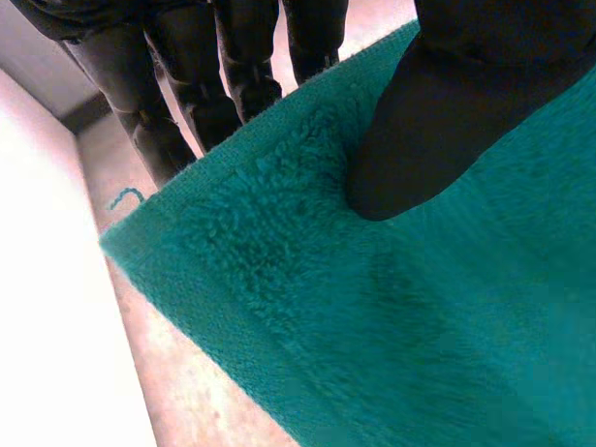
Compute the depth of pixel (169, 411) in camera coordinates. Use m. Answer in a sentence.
The estimated depth of pixel (169, 411) from the camera is 0.610 metres.

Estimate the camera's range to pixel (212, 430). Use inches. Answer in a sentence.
The distance from the camera to pixel (212, 430) is 22.5 inches.

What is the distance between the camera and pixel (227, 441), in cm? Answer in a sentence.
From the lens, pixel (227, 441) is about 55.5 centimetres away.

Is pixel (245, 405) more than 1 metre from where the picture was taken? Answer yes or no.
No

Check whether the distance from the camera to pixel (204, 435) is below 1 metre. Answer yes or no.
Yes

